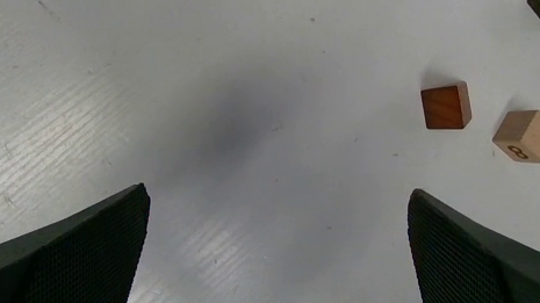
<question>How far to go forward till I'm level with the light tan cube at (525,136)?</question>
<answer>0.135m</answer>
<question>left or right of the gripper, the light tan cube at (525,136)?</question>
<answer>Right</answer>
